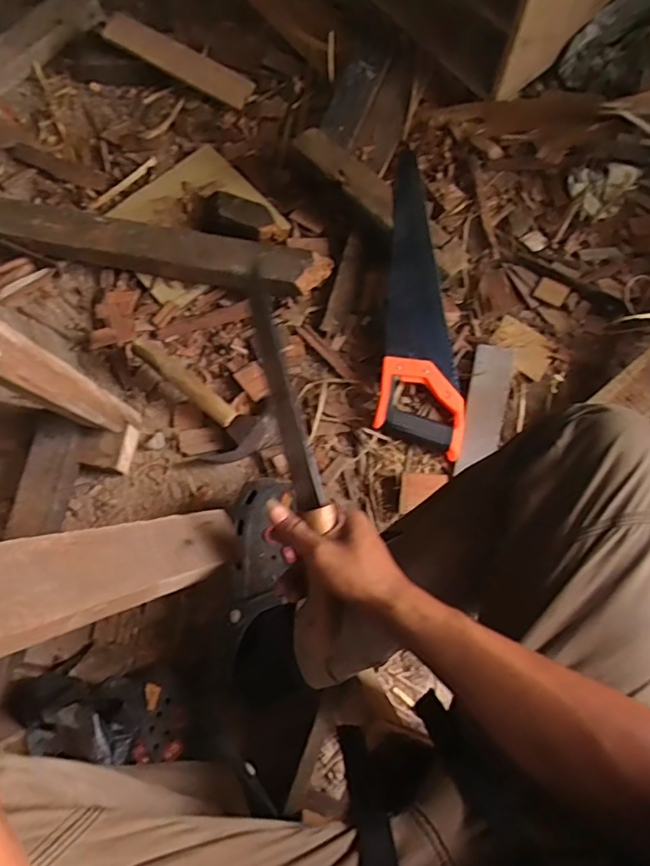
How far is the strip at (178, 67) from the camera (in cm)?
88.3
